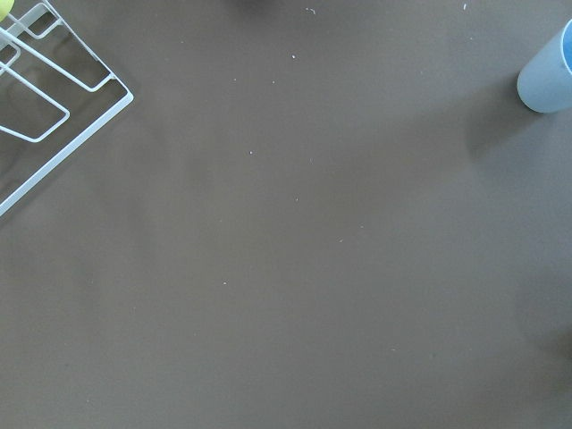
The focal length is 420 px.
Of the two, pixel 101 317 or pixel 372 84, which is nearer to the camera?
pixel 101 317

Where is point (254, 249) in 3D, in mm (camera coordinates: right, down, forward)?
(-31, 32, 399)

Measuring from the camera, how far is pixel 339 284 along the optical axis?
40.1 cm

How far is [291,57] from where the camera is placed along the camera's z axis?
1.376 ft

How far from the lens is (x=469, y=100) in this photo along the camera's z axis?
16.83 inches

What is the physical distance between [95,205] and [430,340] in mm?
346

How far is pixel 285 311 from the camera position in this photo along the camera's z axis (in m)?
0.396

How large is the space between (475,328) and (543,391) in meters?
0.092

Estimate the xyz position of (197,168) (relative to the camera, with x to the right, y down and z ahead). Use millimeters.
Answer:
(-86, -47, 403)

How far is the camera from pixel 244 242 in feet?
1.311

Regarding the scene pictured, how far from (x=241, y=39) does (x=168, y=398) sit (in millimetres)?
352

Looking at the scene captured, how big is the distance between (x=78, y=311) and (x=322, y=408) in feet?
0.801

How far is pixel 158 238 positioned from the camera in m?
0.395

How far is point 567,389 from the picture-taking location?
40.6cm

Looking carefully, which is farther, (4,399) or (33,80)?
(33,80)

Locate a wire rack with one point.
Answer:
(44,106)

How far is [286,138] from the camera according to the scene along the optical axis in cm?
41.1
